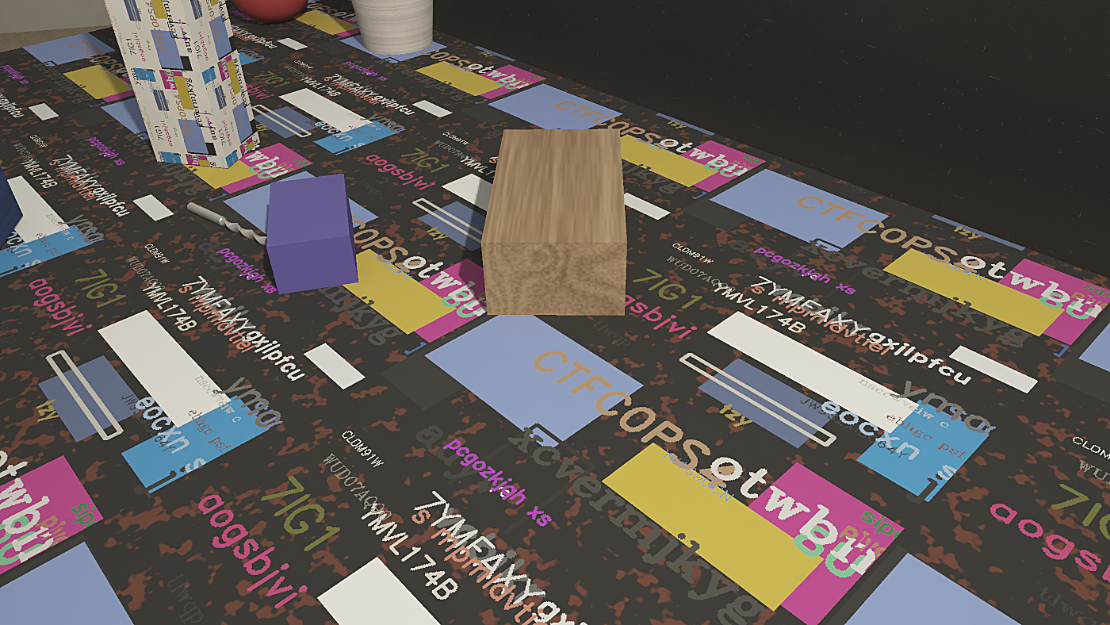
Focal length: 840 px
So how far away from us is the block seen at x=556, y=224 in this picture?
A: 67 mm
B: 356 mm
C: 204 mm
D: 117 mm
B
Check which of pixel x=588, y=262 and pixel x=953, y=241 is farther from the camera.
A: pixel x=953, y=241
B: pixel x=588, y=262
A
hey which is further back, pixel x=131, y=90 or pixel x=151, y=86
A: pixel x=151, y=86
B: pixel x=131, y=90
B
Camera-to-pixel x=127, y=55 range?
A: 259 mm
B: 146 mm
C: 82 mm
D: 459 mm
D
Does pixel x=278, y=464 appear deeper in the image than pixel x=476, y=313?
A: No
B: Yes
A
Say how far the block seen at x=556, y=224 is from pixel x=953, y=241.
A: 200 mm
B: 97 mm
A
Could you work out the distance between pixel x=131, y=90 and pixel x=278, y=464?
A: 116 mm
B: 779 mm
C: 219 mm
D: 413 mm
D
